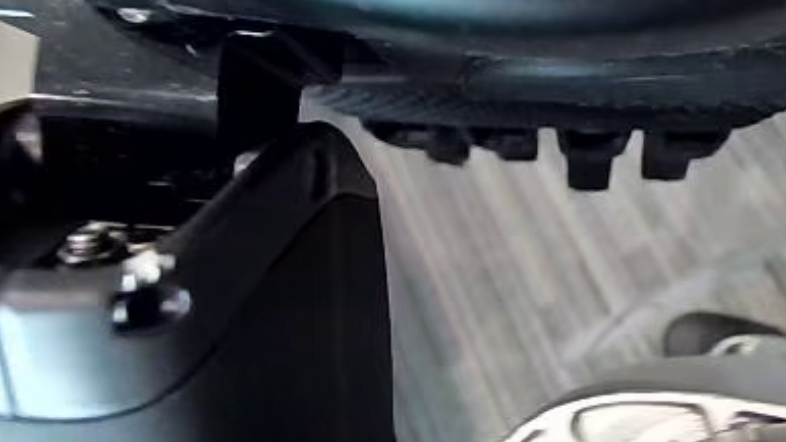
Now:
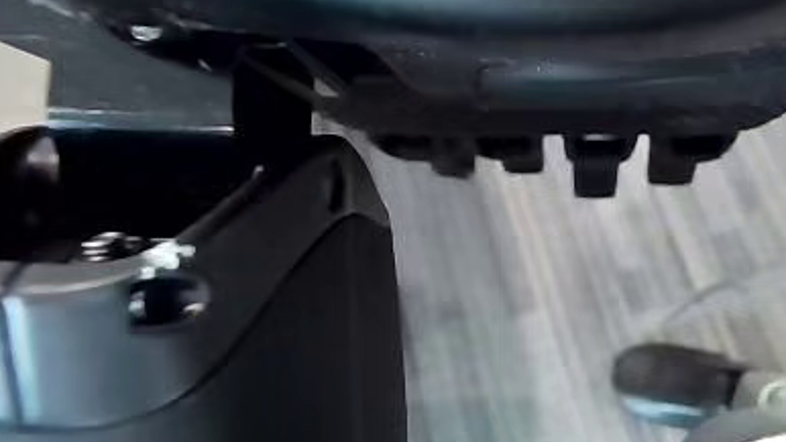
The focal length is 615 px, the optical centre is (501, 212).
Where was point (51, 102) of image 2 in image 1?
moved
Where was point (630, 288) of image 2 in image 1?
[548, 319]
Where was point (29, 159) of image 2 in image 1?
on the gripper
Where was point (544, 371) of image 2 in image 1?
[480, 412]
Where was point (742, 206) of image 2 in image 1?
[643, 222]
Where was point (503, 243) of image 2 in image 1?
[425, 291]
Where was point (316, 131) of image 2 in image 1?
on the gripper
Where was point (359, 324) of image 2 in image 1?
on the gripper
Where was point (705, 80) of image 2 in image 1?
on the gripper
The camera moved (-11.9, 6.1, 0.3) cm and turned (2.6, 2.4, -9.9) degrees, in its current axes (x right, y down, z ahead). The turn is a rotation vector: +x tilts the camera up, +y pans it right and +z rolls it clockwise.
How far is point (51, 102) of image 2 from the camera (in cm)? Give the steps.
In image 1: it moved, so can't triangulate
Depth by eye ~ 5.9 cm
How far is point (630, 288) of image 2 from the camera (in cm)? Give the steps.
In image 1: (548, 319)
Lens distortion: small
With the camera's turn undone = (548, 319) rotated by (-2.6, -2.4, 9.9) degrees = (501, 352)
Disparity in x = 501 - 630 = -129 px
Pixels from centre = 501 - 501 = 0 px
Depth = (focal length * move right - pixels from centre * move ahead) / disparity = (615 * (-11.9) - 0 * 0.3) / (-129) = (-7318.5 - 0) / (-129) = -7318.5 / (-129) = 56.7 cm
